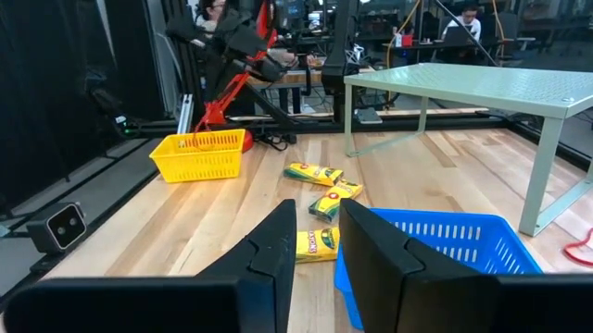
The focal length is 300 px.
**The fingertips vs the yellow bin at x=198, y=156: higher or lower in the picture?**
In the picture, the fingertips appear lower than the yellow bin at x=198, y=156.

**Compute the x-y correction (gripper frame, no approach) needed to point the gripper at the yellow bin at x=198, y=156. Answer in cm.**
The in-plane displacement from the gripper axis to the yellow bin at x=198, y=156 amounts to 17 cm left and 11 cm down.

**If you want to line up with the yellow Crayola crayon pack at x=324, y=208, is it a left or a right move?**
For the yellow Crayola crayon pack at x=324, y=208, it's right.

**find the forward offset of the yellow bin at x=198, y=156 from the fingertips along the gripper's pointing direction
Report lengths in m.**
Around 0.38 m forward.

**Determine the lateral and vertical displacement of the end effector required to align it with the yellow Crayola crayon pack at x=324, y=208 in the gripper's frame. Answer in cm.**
Aligning the claw with the yellow Crayola crayon pack at x=324, y=208 in the tool frame takes 3 cm right and 14 cm down.

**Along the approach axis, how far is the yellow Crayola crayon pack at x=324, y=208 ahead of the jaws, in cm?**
25 cm more.

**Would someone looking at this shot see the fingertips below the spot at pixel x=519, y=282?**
No.

